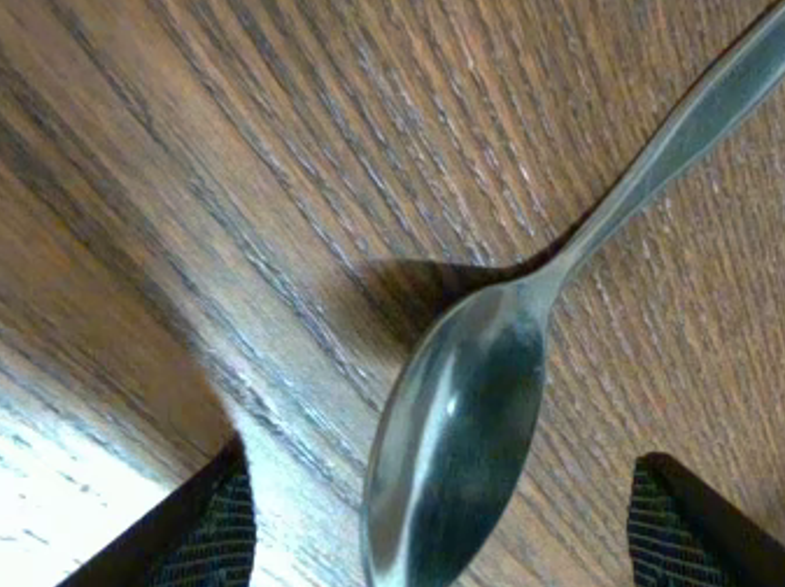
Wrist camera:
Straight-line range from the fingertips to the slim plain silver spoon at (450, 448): 0.3 inches.
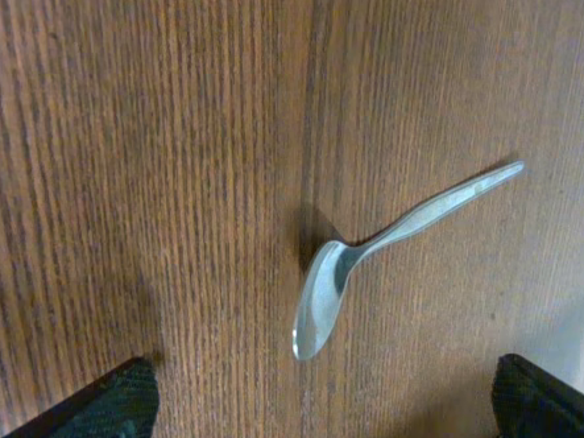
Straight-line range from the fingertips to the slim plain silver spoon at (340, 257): 1.8 inches.
